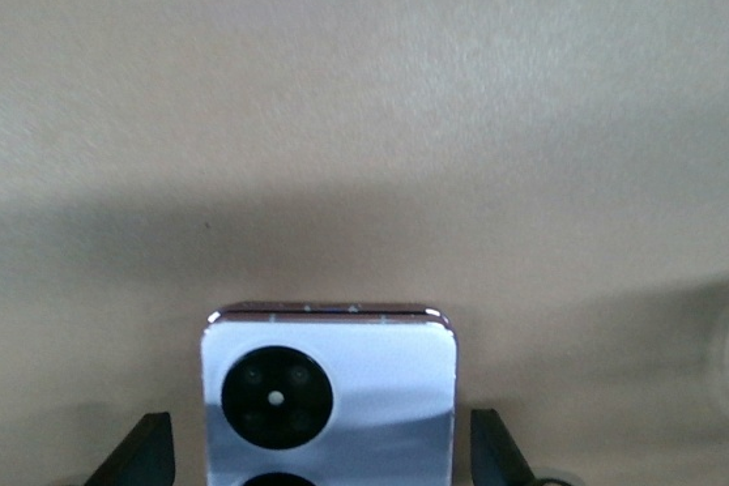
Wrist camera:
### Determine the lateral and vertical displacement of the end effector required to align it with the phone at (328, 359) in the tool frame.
right by 0 in; up by 1 in

